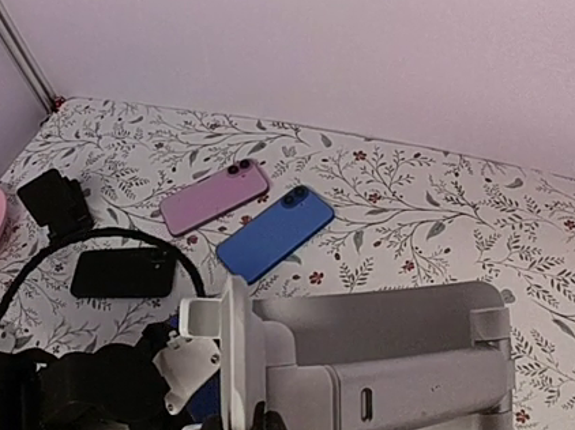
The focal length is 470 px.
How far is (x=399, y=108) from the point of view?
590 mm

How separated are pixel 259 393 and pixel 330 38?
0.520m

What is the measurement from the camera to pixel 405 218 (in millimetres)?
562

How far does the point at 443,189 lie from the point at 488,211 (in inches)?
2.58

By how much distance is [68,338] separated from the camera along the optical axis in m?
0.529

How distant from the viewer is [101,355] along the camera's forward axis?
27.8 centimetres

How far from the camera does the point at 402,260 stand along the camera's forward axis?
20.87 inches

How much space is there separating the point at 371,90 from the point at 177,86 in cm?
31.8

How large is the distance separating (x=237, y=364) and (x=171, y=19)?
0.618 m

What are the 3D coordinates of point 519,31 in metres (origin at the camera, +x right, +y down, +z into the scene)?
(0.255, -0.192, 0.434)

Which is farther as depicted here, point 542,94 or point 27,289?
point 27,289

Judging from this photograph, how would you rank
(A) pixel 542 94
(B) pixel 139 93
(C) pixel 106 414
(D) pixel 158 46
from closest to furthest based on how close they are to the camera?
(C) pixel 106 414 < (A) pixel 542 94 < (D) pixel 158 46 < (B) pixel 139 93

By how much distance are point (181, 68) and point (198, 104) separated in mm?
74

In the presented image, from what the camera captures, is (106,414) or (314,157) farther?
(314,157)

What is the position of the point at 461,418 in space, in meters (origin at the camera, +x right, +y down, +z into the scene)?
(0.066, 0.075, 0.154)

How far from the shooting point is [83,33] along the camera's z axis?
68.6 centimetres

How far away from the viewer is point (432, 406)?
0.427 feet

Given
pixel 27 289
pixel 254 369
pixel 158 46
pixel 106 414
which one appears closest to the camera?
pixel 254 369

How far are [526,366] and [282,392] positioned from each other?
1.396ft

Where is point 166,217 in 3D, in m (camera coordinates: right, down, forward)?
(-0.162, 0.003, 0.613)

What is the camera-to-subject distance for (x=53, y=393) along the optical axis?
262 mm

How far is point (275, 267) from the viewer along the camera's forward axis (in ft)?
1.804
